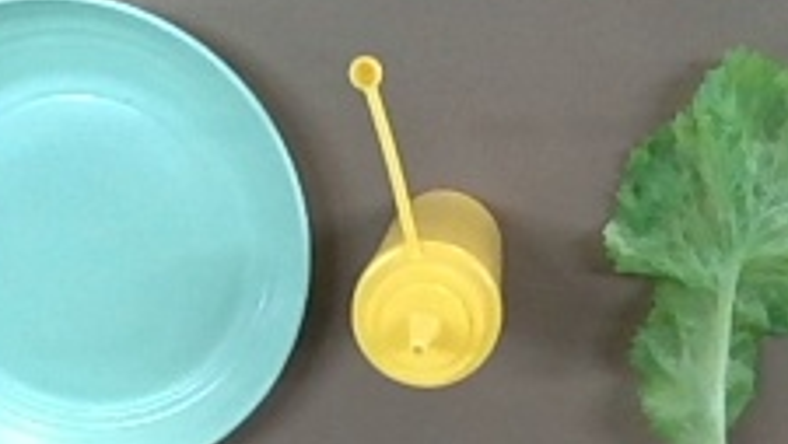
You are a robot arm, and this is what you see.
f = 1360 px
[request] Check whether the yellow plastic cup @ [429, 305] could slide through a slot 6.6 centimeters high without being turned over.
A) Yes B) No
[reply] B) No
